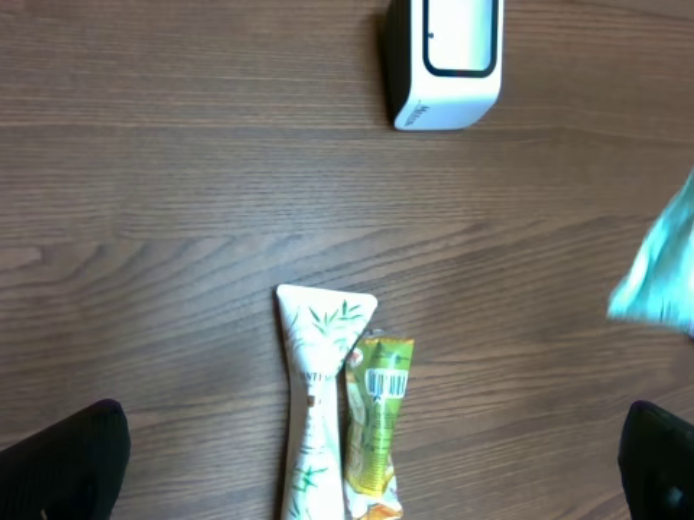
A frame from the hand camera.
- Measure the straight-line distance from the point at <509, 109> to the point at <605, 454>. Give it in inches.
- around 15 inches
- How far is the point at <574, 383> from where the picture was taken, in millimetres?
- around 464 millimetres
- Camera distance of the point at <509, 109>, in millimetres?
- around 483 millimetres
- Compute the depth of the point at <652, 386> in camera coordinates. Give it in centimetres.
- around 50 centimetres
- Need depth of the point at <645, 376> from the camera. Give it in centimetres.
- around 50 centimetres
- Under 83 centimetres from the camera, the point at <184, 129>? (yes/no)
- yes
